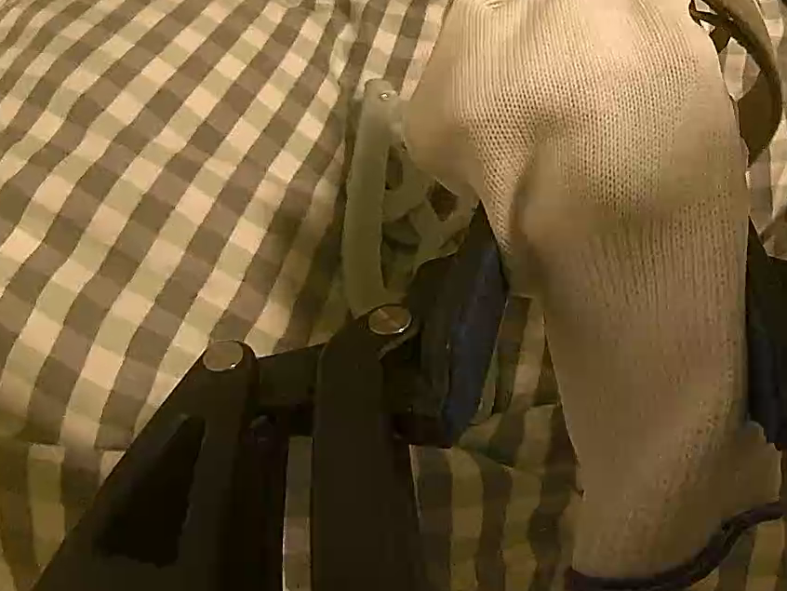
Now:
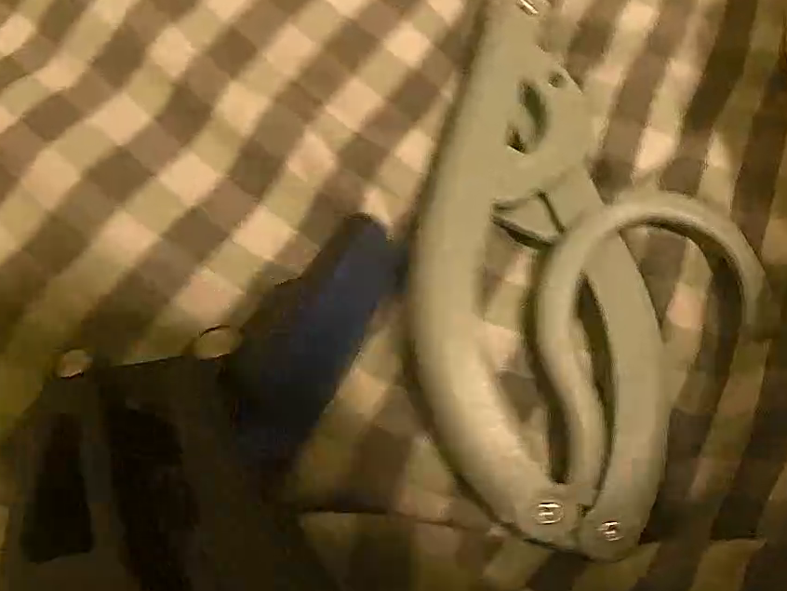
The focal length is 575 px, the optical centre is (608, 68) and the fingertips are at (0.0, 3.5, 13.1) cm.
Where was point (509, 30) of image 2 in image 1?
[373, 114]
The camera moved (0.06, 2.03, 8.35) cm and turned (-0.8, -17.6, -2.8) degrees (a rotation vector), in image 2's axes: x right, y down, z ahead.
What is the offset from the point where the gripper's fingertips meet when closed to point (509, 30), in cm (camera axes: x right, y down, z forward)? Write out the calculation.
Match in image 1: (373, 114)
Lens distortion: small
With the camera's turn undone = (373, 114) rotated by (0.8, 17.6, 2.8) degrees = (560, 96)
Shift in y = 96 − 30 = 66 px
Pixels from centre = 96 − 68 = 28 px
Depth = (focal length × move down − pixels from centre × move ahead) ÷ shift = (575 × 2.03 − 28 × 8.35) ÷ 66 = (1167.25 − 233.8) ÷ 66 = 933.45 ÷ 66 = 14.1 cm
Right of the camera = (x − centre x) × depth ÷ focal length = (509 − 608) × 14.1 ÷ 575 = -2.4 cm
Down from the camera = (y − centre y) × depth ÷ focal length = (30 − 68) × 14.1 ÷ 575 = -0.9 cm
From the fingertips = (right, down, depth) − fingertips = (-2.4, -0.9, 14.1) − (0.0, 3.5, 13.1) = (-2.4, -4.4, 1.0) cm
Would the fingertips close on that exact spot? no
